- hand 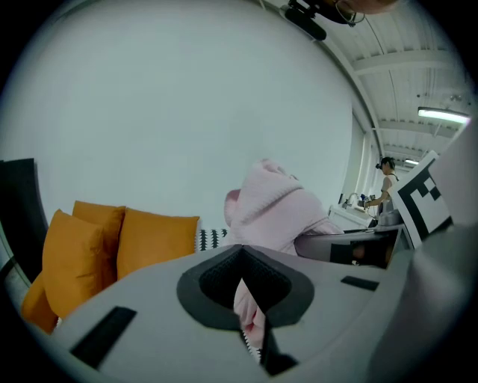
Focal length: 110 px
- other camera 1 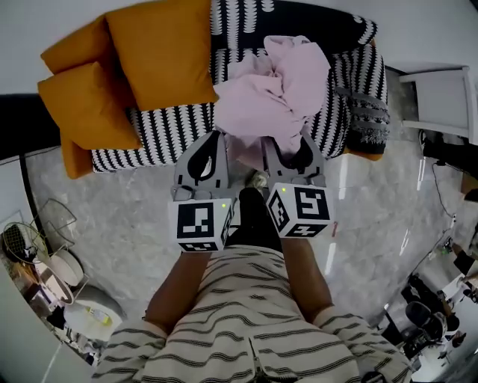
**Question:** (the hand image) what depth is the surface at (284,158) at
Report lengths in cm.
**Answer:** About 67.2 centimeters.

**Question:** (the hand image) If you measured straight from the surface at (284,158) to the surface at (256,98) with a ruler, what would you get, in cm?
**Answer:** About 38.9 centimeters.

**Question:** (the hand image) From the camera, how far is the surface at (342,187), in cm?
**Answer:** About 110.5 centimeters.

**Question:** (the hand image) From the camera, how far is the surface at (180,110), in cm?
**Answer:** About 40.9 centimeters.

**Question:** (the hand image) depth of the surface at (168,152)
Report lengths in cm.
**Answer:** About 45.2 centimeters.

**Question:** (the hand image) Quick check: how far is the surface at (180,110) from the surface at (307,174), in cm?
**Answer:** About 90.4 centimeters.

